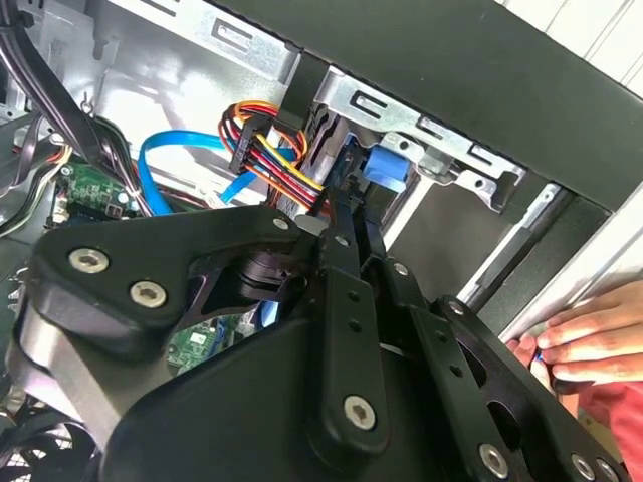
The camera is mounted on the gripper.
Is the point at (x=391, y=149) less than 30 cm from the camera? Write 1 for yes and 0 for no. 1
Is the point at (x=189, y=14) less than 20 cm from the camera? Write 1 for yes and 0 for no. 1
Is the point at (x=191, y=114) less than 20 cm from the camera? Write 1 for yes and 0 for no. 0
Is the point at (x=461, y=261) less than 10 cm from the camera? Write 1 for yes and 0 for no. 0
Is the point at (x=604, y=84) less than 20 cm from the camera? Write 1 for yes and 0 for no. 1
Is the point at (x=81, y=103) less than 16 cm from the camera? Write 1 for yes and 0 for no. 0
